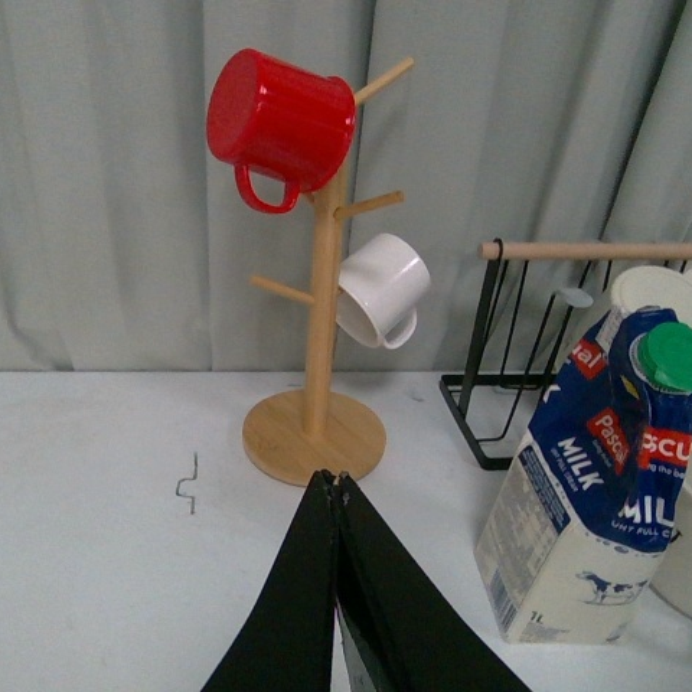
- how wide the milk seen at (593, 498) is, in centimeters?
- roughly 9.3 centimeters
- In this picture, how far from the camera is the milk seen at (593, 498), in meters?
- roughly 0.286 meters
